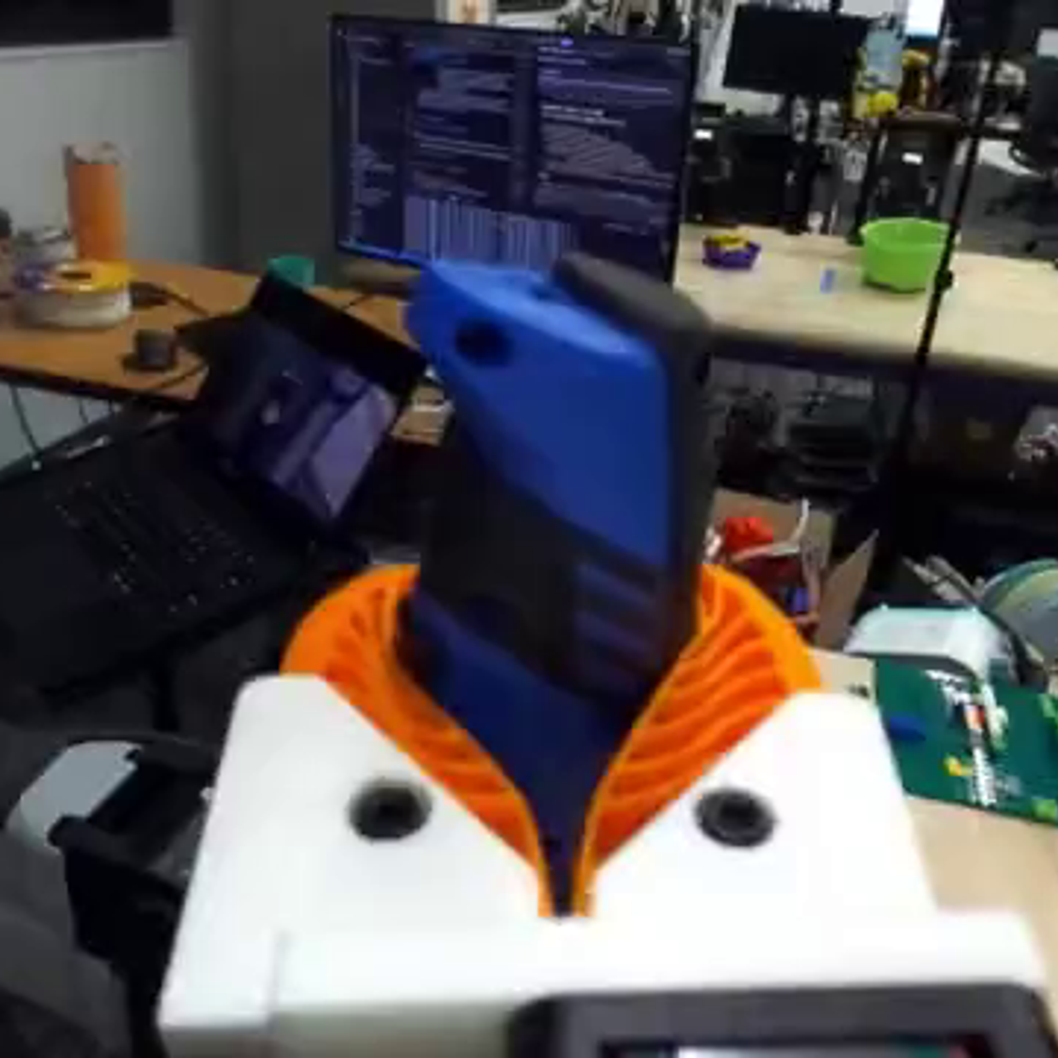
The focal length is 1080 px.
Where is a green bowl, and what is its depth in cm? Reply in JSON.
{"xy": [903, 245], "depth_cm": 276.3}
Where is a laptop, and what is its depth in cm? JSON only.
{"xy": [157, 533], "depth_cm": 102.9}
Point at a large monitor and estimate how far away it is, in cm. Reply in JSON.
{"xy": [509, 130], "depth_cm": 163.0}
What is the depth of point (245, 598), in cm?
93.5
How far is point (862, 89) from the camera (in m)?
5.714
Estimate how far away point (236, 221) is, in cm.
371.4
